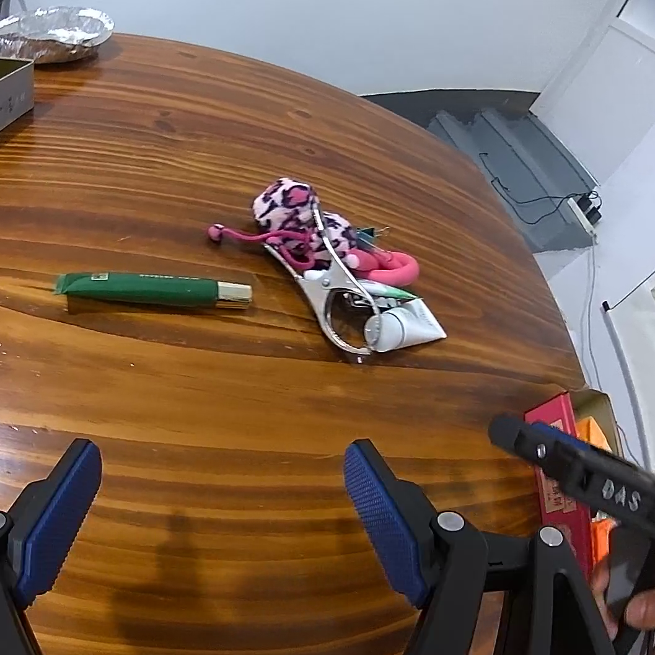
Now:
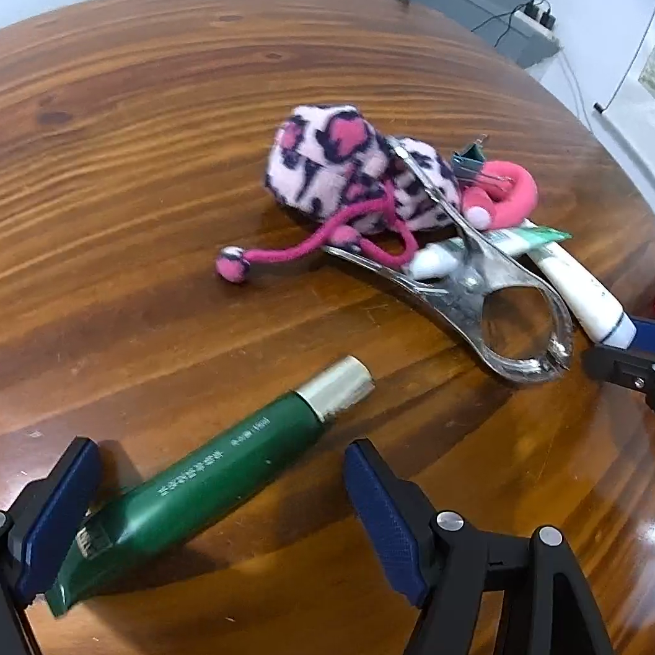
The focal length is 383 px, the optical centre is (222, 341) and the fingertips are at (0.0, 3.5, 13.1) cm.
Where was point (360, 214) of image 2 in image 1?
[289, 237]
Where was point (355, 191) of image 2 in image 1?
[290, 225]
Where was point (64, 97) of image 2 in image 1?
[175, 116]
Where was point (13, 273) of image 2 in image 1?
[110, 188]
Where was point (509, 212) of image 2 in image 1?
[387, 276]
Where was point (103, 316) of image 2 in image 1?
[144, 225]
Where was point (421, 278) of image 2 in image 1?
[307, 279]
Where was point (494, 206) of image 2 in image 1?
[377, 268]
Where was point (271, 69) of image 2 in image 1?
[301, 158]
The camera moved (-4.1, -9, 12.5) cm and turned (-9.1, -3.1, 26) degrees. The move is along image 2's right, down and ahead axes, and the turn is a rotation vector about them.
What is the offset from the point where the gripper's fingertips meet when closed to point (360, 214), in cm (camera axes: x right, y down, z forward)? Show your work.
Same point in image 1: (289, 237)
Lens distortion: too large to triangulate
Depth by eye ~ 14.3 cm
Right of the camera ~ 5.6 cm
Down from the camera ~ -5.2 cm
Offset = (right, down, depth) - fingertips = (5.6, -5.2, 14.3) - (0.0, 3.5, 13.1) = (5.6, -8.7, 1.2) cm
Between the fingers? no
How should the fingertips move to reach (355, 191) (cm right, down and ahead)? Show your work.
Same point in image 1: (290, 225)
Lens distortion: too large to triangulate
Depth by eye ~ 13.6 cm
Right of the camera ~ 5.2 cm
Down from the camera ~ -5.9 cm
Offset = (right, down, depth) - fingertips = (5.2, -5.9, 13.6) - (0.0, 3.5, 13.1) = (5.2, -9.4, 0.5) cm
Between the fingers? no
